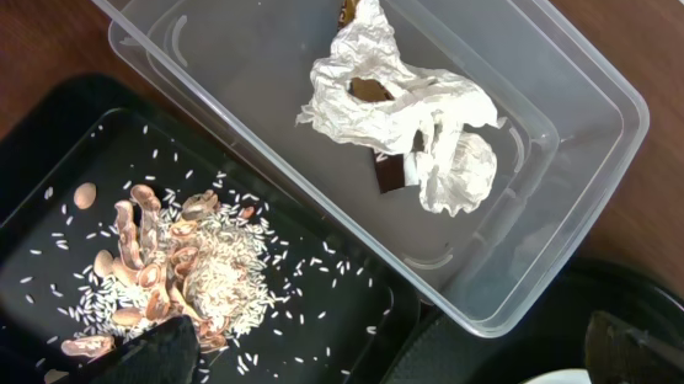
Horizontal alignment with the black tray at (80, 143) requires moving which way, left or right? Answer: Left
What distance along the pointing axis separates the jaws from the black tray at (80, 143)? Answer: About 189 mm
